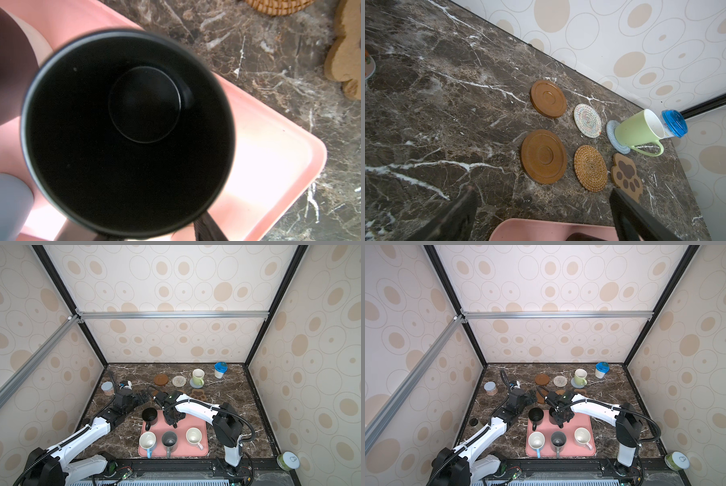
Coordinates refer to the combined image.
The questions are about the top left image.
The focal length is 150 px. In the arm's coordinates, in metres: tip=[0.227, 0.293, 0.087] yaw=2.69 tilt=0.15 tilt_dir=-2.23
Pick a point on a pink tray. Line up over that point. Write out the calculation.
Pink tray: pixel (269, 148)
Spot straight below the gripper: (156, 156)
Gap right in the picture ≈ 0.130 m
Gap up in the picture ≈ 0.006 m
Picture right, in the arm's axes = (cos(yaw), sin(yaw)) = (cos(2.69), sin(2.69)) = (-0.900, 0.436)
Picture up, in the arm's axes = (-sin(yaw), cos(yaw)) = (-0.436, -0.900)
Move = gap right × picture right + gap up × picture up = 0.130 × (-0.900, 0.436) + 0.006 × (-0.436, -0.900) = (-0.120, 0.051) m
Goal = tip + move = (0.227, 0.293) + (-0.120, 0.051) = (0.107, 0.344) m
Length of the move = √((-0.120)² + 0.051²) = 0.130 m
Lined up before moving (within 0.02 m)? 0.130 ≥ 0.02, so no
